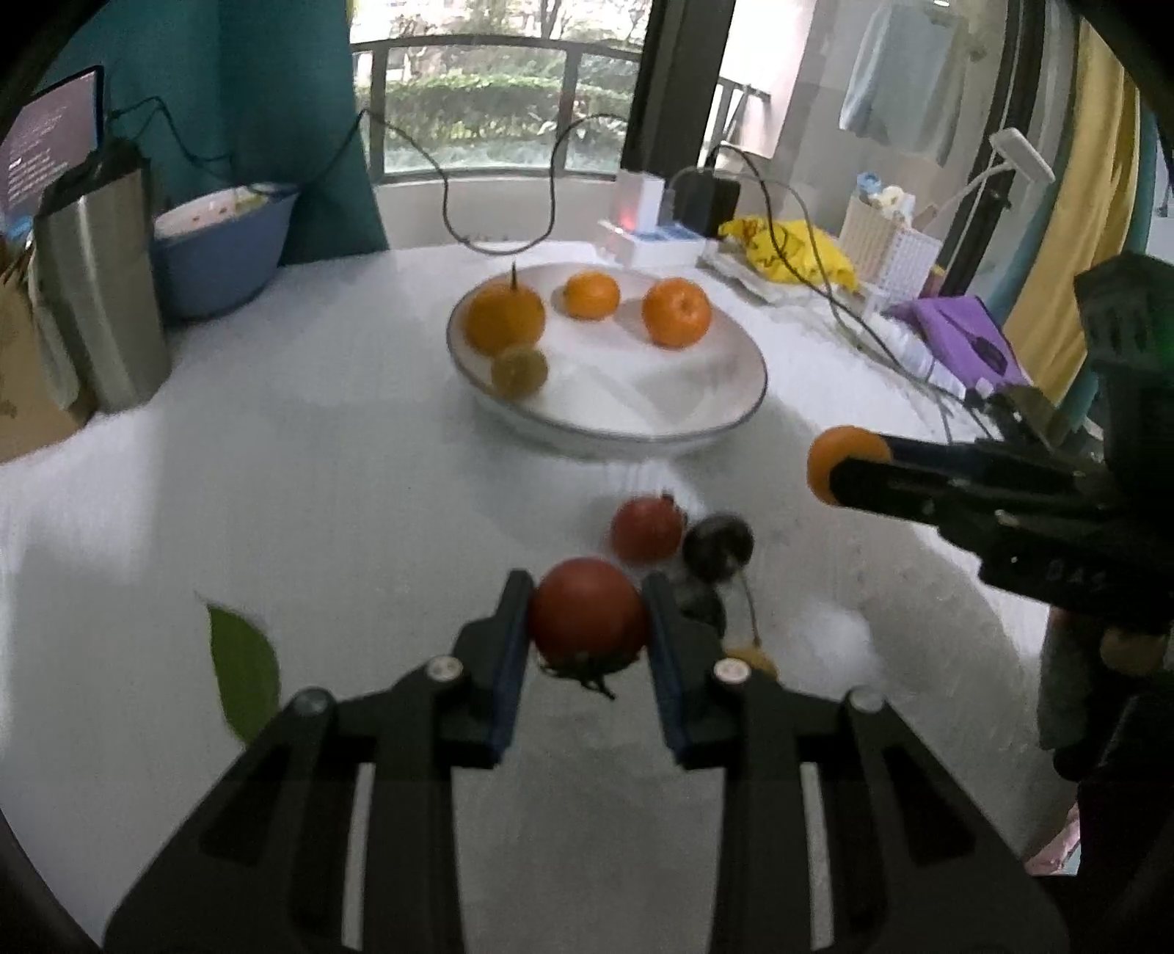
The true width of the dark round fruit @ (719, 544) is 0.028 m.
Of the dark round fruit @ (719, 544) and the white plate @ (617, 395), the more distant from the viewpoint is the white plate.
